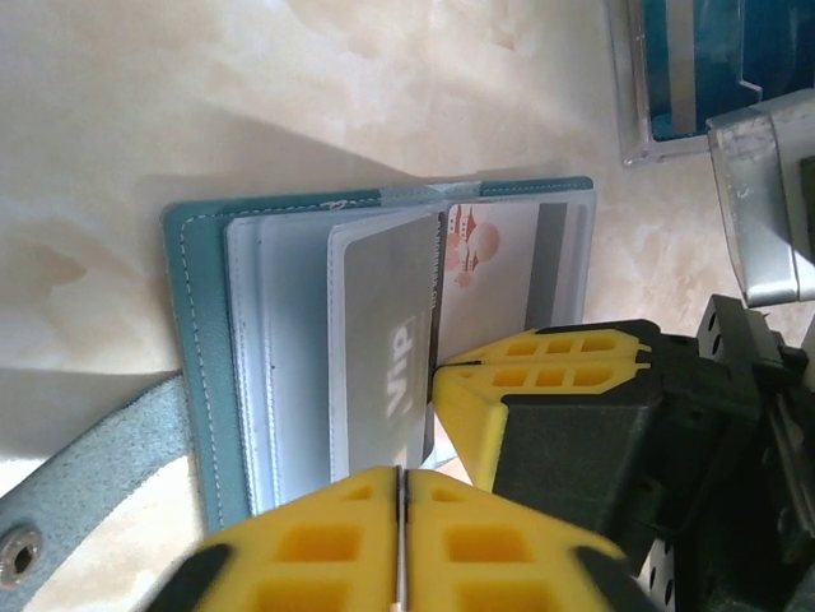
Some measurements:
### Forward distance along the gripper's axis, fingertips to the grey card?
Options: 5 centimeters | 9 centimeters
5 centimeters

### Based on the wrist camera, what up or down move of the end effector aligns it with the grey card?
Options: 3 centimeters down | 3 centimeters up
3 centimeters up

